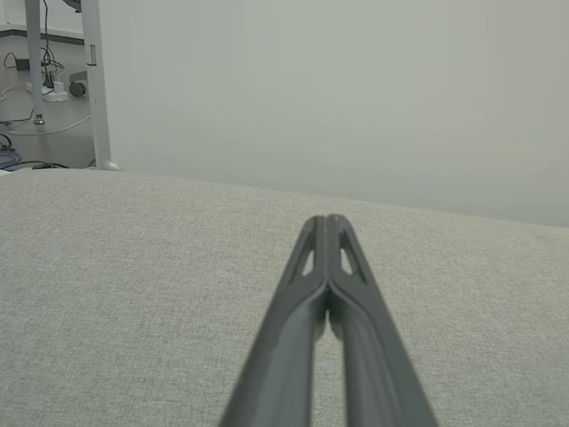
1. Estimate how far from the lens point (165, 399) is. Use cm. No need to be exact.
23
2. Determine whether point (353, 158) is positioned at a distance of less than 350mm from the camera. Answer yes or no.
No
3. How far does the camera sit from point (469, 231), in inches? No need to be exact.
18
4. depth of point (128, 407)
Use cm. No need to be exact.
22
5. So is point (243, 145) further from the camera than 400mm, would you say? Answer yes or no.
Yes
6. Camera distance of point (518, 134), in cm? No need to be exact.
65
